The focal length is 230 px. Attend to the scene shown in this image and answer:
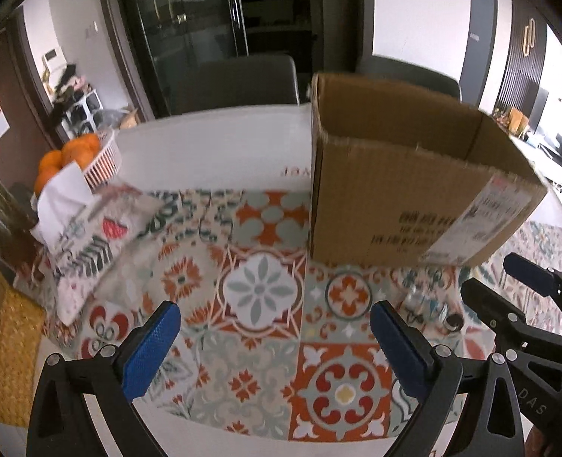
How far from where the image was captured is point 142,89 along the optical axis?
3.939 ft

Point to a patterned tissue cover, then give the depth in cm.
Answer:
(90, 238), 21.8 cm

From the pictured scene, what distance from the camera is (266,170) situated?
0.34 metres

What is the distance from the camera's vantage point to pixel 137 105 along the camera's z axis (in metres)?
1.25

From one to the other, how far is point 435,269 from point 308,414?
0.690 ft

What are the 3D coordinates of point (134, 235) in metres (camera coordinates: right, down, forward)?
(-0.202, 0.008, 0.273)

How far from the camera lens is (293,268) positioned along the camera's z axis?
243mm

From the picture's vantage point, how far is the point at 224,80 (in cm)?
50.4

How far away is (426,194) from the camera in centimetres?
14.0

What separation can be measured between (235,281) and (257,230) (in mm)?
69

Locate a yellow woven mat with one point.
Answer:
[12,358]

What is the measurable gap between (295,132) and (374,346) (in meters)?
0.37

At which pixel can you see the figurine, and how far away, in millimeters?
(423,309), 201 millimeters

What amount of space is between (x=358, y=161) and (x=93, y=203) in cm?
31.6

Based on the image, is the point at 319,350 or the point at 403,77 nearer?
the point at 319,350

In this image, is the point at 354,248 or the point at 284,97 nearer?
the point at 354,248

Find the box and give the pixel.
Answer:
[408,193]

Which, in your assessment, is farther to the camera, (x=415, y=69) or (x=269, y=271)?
(x=415, y=69)

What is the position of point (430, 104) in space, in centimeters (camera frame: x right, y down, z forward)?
(17.6, -14.8, 20.1)

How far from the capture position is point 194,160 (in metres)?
0.38

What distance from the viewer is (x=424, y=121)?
0.725ft
